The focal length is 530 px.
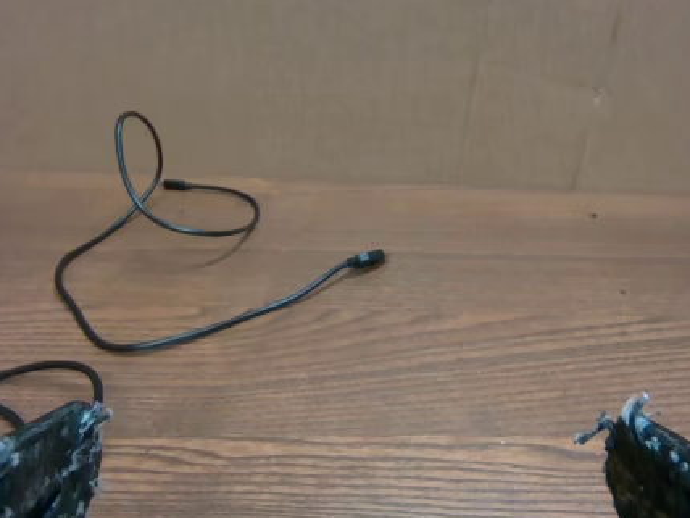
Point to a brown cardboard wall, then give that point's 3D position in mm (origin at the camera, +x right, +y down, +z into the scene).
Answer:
(376, 55), at (34, -218, 556)

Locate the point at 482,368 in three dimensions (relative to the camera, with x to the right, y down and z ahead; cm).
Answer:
(9.4, 7.5, 35.7)

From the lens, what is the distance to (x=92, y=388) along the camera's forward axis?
327mm

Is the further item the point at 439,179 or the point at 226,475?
the point at 439,179

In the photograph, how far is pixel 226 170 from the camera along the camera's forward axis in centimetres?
61.5

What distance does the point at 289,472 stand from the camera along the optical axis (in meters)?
0.282

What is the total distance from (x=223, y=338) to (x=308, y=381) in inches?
2.90

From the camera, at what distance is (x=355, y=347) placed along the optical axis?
36.9 centimetres

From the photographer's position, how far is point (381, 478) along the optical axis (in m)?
0.281

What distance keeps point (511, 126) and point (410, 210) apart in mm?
163

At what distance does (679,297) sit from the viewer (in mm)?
442

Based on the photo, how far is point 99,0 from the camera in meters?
0.525

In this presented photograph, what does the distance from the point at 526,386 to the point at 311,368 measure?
142mm

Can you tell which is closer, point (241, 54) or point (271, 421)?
point (271, 421)

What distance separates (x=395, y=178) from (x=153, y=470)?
434mm

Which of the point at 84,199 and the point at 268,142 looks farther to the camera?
the point at 268,142

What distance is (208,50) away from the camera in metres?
0.550

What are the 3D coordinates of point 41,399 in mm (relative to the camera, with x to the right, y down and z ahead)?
(-181, 84, 317)
